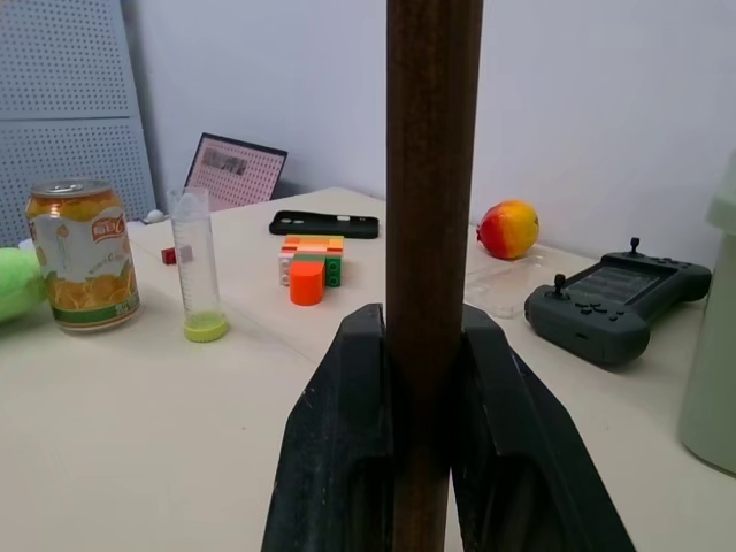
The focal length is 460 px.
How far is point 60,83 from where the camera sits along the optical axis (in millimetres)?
1145

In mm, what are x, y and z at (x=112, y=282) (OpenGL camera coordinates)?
(-204, -4, -366)

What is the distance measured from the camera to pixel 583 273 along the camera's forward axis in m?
0.455

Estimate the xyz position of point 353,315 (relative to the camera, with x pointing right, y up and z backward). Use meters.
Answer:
(-0.002, -0.007, -0.085)

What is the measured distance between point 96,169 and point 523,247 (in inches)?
47.88

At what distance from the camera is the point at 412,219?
0.067 meters

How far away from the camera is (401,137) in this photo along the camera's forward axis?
65 millimetres

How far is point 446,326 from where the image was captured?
7.1cm

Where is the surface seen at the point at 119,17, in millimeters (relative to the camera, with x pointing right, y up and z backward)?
(-651, 695, -1191)

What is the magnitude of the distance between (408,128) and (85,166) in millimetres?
1436

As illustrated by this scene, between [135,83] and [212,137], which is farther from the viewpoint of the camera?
[135,83]

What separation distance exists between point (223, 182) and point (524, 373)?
96.9 centimetres

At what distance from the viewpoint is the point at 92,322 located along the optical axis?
36.7cm

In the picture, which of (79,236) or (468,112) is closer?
(468,112)

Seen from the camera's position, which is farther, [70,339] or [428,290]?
[70,339]

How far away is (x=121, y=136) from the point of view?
4.188ft

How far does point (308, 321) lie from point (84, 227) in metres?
0.191

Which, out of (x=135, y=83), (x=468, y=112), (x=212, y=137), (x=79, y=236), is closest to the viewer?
(x=468, y=112)

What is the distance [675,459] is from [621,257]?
0.259m

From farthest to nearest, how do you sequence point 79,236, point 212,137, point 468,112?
point 212,137, point 79,236, point 468,112

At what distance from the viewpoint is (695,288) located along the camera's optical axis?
16.98 inches

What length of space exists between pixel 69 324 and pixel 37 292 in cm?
3.7

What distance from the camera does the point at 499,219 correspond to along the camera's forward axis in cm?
52.9
